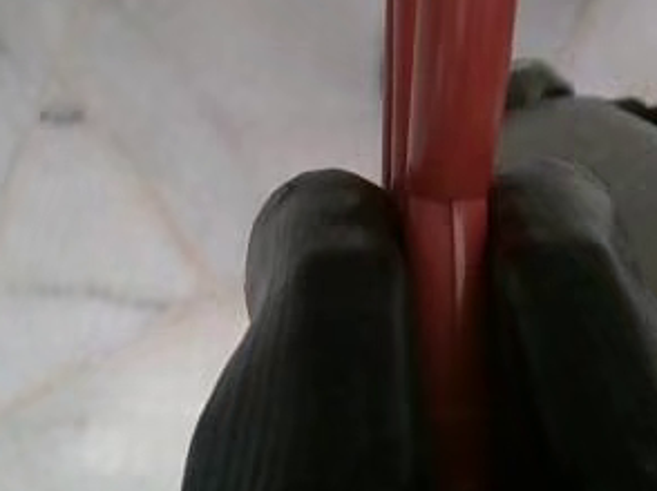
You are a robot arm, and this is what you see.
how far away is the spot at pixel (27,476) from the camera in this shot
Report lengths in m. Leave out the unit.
0.698
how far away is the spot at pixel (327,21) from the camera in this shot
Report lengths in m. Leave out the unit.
0.599
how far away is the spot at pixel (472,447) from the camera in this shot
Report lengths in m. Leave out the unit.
0.073
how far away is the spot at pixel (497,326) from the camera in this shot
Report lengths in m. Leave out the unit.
0.071
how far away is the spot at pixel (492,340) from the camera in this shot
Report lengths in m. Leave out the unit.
0.073
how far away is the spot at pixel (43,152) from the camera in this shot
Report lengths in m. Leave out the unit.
0.638
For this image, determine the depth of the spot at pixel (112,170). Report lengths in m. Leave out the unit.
0.637
